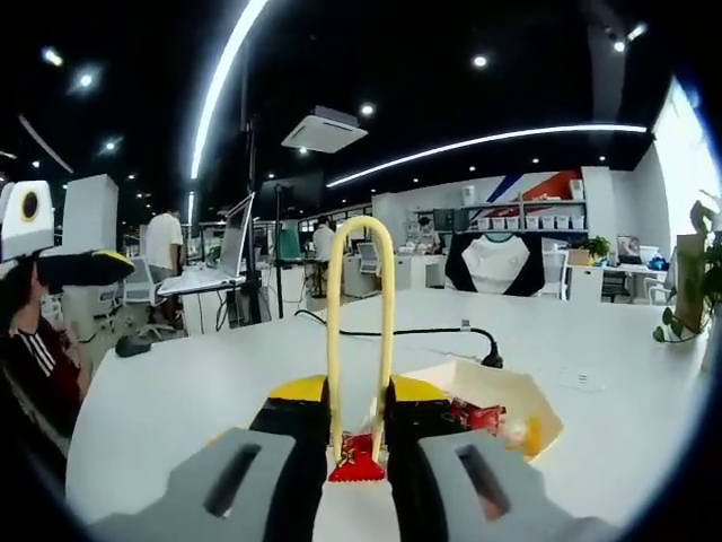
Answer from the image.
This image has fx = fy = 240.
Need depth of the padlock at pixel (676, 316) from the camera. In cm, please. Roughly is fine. not in the image
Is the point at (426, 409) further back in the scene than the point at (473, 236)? nope
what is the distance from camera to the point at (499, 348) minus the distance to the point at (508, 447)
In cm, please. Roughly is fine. 24 cm
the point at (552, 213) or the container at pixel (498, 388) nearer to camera the container at pixel (498, 388)
